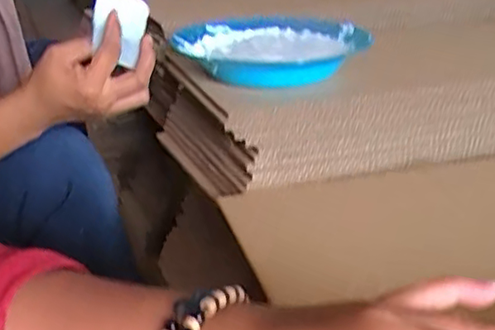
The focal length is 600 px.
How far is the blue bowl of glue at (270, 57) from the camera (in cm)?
68.6
